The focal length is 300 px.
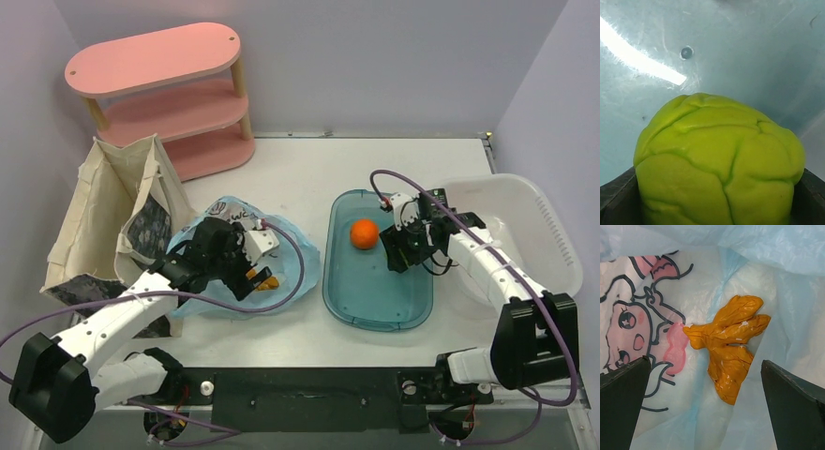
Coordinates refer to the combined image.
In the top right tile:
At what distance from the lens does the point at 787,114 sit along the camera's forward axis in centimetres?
21.1

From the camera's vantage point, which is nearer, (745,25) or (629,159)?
(745,25)

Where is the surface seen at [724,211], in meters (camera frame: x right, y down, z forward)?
(0.004, 0.033, 0.099)

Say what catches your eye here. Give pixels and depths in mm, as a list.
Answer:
- green fruit (719,149): 103 mm

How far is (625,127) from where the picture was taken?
0.747ft

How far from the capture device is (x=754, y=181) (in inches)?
3.95

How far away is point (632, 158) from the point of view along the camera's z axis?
23.6cm

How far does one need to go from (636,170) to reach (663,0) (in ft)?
0.408

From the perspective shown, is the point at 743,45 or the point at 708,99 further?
the point at 743,45

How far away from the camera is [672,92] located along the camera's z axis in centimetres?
21.5

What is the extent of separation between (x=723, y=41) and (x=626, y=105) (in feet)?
0.275

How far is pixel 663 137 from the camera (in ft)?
0.358

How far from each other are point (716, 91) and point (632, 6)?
78 millimetres

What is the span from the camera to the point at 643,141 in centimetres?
11.4

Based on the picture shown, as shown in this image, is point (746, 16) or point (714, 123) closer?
point (714, 123)

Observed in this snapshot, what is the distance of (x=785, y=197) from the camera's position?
4.13 inches

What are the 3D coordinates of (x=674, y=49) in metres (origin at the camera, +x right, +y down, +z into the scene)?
(-0.025, -0.042, 0.205)

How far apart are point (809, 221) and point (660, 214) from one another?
0.168ft
